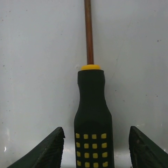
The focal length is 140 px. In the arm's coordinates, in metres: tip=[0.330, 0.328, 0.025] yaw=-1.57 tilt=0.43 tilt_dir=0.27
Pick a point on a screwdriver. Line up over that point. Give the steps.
Screwdriver: pixel (93, 105)
Going straight down, the gripper lands at: (96, 134)
Offset right in the image ≈ -0.002 m
Offset up in the image ≈ 0.022 m
Image right, in the arm's axes = (cos(yaw), sin(yaw)) = (cos(-1.57), sin(-1.57)) = (0.001, -1.000)
Image up, in the arm's axes = (-sin(yaw), cos(yaw)) = (1.000, 0.001)
Move = offset right × image right + offset up × image up = -0.002 × (0.001, -1.000) + 0.022 × (1.000, 0.001) = (0.022, 0.002) m
New position = tip + move = (0.330, 0.328) + (0.022, 0.002) = (0.352, 0.330) m
Length of the move = √(0.022² + 0.002²) = 0.022 m
Lined up before the move (within 0.02 m)? 0.022 ≥ 0.02, so no
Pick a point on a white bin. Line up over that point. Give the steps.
White bin: pixel (29, 63)
Going straight down, the gripper lands at: (96, 134)
Offset right in the image ≈ -0.057 m
Offset up in the image ≈ 0.052 m
Image right, in the arm's axes = (cos(yaw), sin(yaw)) = (cos(-1.57), sin(-1.57)) = (0.001, -1.000)
Image up, in the arm's axes = (-sin(yaw), cos(yaw)) = (1.000, 0.001)
Move = offset right × image right + offset up × image up = -0.057 × (0.001, -1.000) + 0.052 × (1.000, 0.001) = (0.052, 0.057) m
New position = tip + move = (0.330, 0.328) + (0.052, 0.057) = (0.382, 0.385) m
Length of the move = √(0.052² + 0.057²) = 0.077 m
Lined up before the move (within 0.02 m)? 0.077 ≥ 0.02, so no
